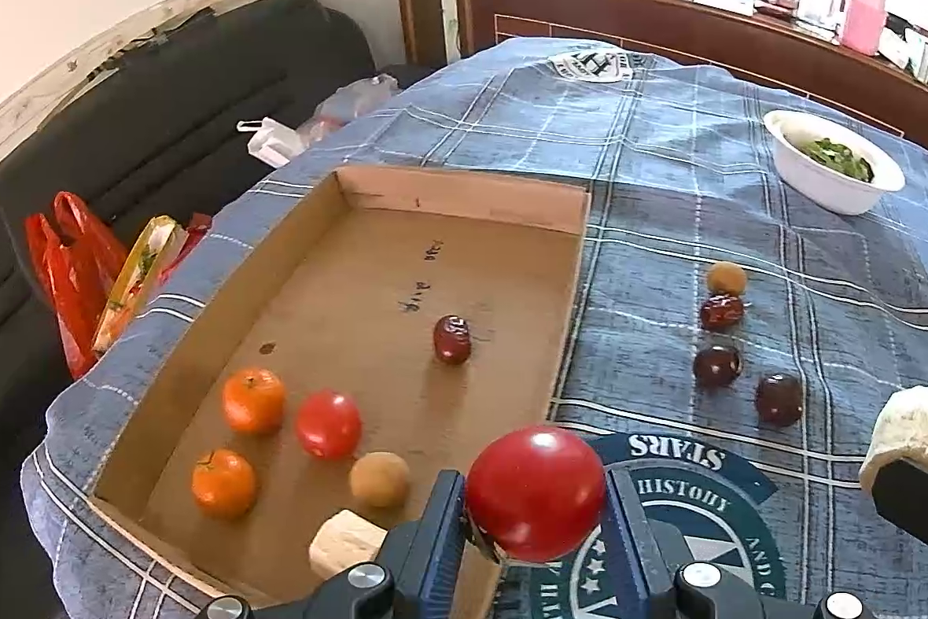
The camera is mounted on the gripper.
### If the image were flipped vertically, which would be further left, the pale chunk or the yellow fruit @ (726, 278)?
The pale chunk.

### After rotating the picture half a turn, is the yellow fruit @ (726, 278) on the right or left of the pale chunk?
Left.

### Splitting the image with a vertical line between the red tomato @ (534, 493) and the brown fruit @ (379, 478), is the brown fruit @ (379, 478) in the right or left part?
Left.

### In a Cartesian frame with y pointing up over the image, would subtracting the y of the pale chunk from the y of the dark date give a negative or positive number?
Positive.

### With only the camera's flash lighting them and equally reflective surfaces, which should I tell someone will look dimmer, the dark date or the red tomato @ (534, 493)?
The dark date.

